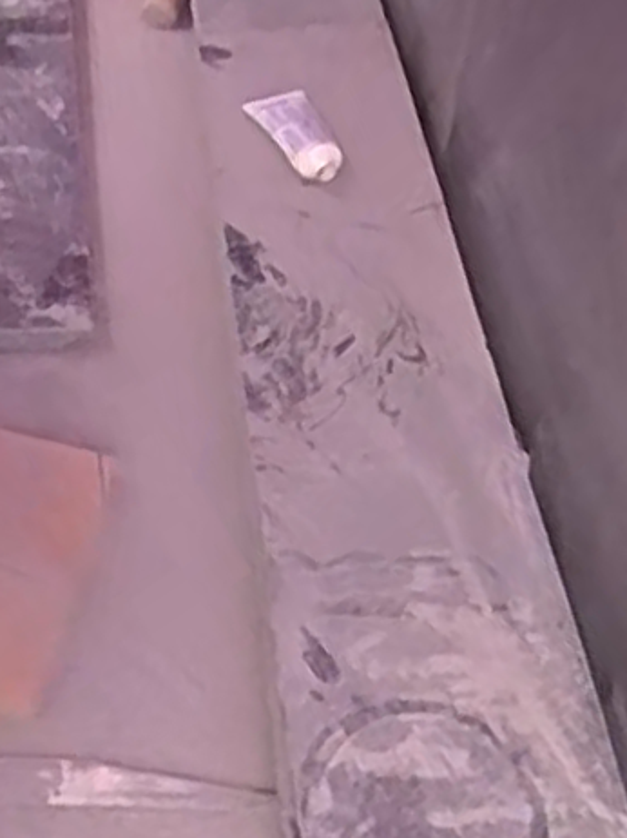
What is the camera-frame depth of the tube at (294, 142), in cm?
75.6
